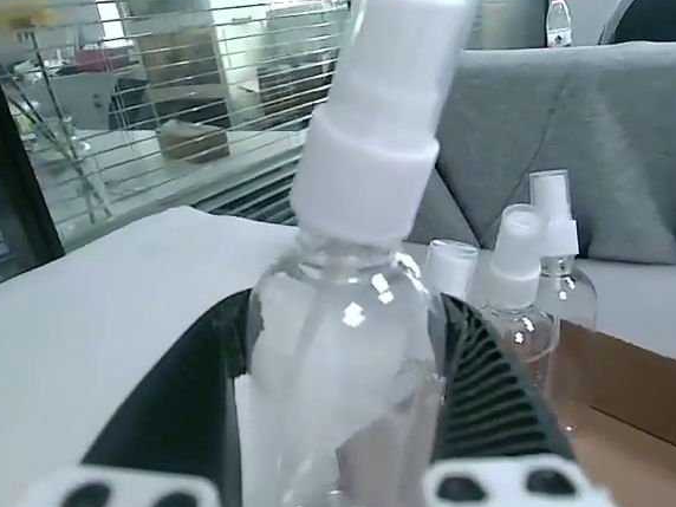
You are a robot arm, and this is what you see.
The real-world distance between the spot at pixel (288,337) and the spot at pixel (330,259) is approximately 0.02 m.
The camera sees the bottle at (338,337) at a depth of 0.11 m.
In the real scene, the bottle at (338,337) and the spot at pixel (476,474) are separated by 0.04 m, point to point.
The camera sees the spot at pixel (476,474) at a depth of 0.08 m.
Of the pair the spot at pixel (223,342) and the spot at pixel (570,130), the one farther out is the spot at pixel (570,130).
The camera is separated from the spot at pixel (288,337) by 0.12 m.
